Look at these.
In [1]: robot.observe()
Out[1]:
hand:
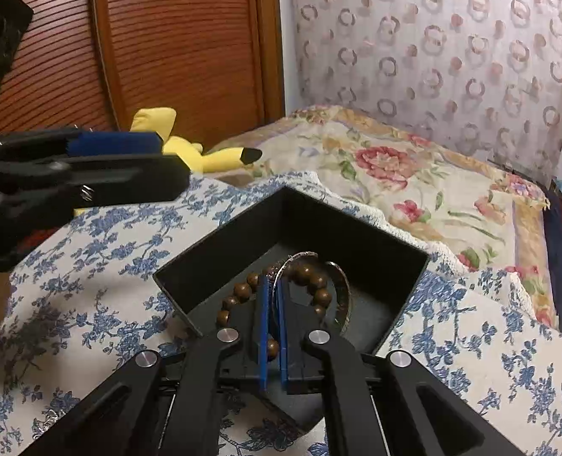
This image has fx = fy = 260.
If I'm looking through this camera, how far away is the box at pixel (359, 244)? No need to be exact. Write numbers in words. eighteen centimetres
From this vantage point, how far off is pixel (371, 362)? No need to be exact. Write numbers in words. seven centimetres
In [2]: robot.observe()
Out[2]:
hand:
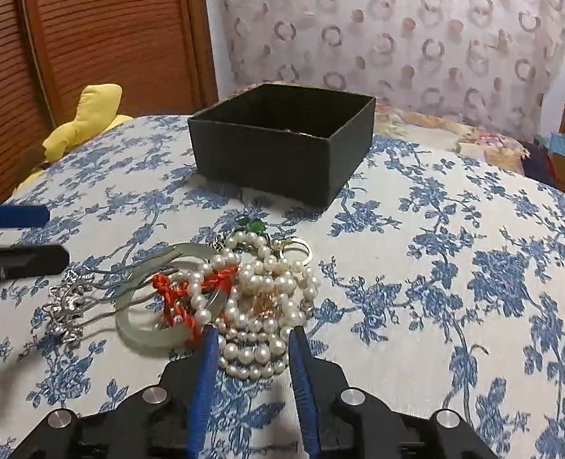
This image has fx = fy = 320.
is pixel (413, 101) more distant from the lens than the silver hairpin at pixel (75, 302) yes
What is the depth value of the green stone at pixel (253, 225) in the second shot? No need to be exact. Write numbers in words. twenty-two centimetres
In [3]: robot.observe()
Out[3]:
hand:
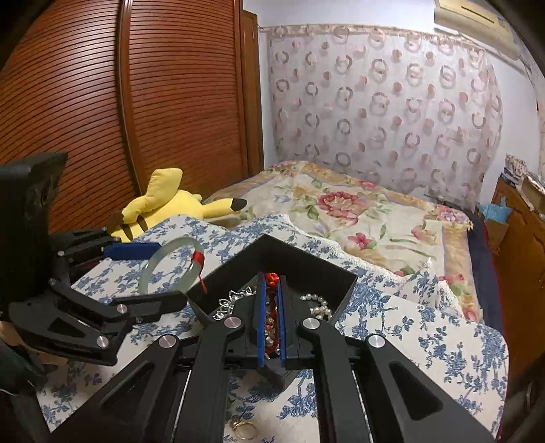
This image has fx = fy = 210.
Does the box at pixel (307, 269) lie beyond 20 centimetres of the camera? yes
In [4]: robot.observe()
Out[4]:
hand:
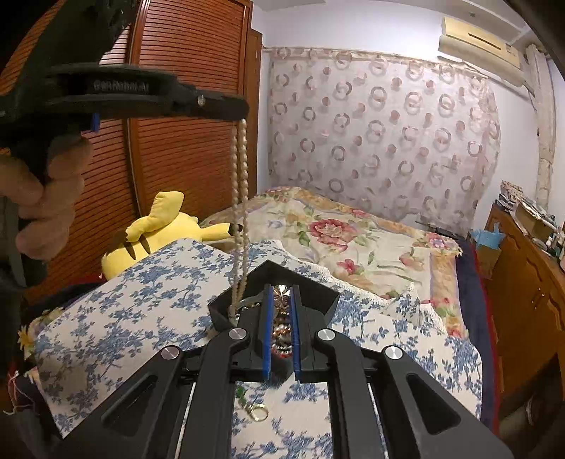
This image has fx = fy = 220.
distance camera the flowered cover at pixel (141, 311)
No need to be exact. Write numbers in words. thirty centimetres
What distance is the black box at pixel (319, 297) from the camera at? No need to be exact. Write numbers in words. thirty centimetres
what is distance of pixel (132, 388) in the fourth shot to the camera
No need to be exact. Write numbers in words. four centimetres
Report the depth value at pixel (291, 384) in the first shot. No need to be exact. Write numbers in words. seven centimetres
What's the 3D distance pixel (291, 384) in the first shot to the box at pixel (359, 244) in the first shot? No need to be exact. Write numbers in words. thirteen centimetres
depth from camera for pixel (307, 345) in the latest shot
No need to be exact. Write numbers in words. eight centimetres
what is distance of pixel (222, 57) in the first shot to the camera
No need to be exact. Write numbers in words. eighty-nine centimetres
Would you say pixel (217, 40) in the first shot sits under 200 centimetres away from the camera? yes
